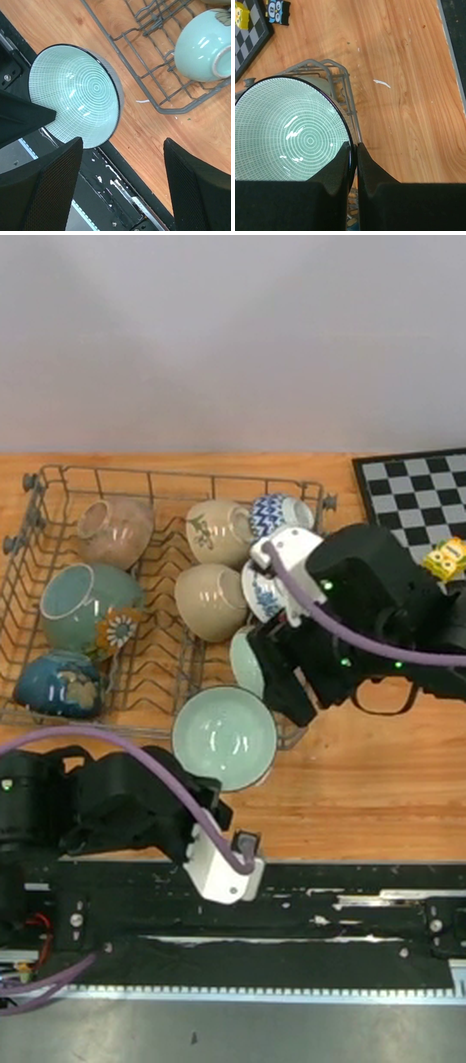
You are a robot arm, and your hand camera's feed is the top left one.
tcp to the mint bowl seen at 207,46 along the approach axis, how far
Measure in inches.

7.3in

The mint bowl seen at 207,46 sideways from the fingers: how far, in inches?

right: 4.6in

